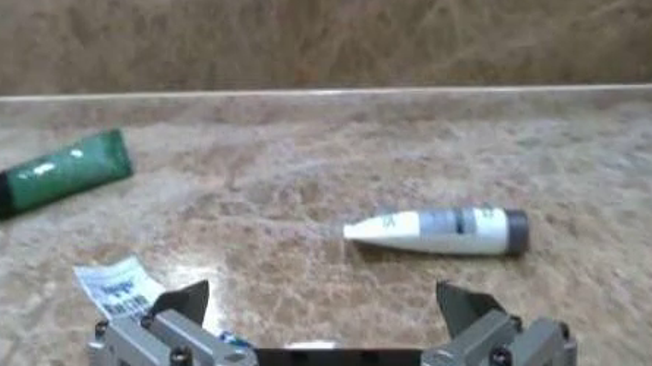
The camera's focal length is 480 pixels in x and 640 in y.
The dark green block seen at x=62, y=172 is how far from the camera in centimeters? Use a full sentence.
The depth at the dark green block seen at x=62, y=172 is 35.9 cm.

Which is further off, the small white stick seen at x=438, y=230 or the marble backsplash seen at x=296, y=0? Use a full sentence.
In this photo, of the small white stick seen at x=438, y=230 and the marble backsplash seen at x=296, y=0, the more distant one is the marble backsplash.

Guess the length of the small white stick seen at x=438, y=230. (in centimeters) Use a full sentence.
The estimated length of the small white stick seen at x=438, y=230 is 11.5 cm.

